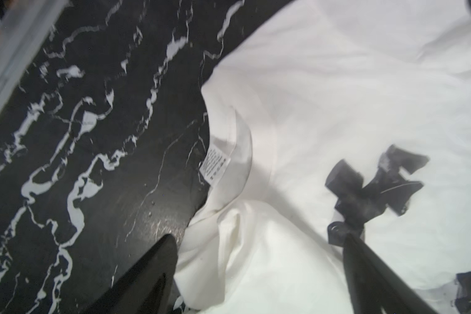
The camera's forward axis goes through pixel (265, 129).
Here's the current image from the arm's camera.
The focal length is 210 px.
Q: Suppose the camera sits at the origin with axes x right, y down, z forward. Where, in metres, is the small sewn label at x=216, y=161?
A: -0.044, 0.032, 0.204
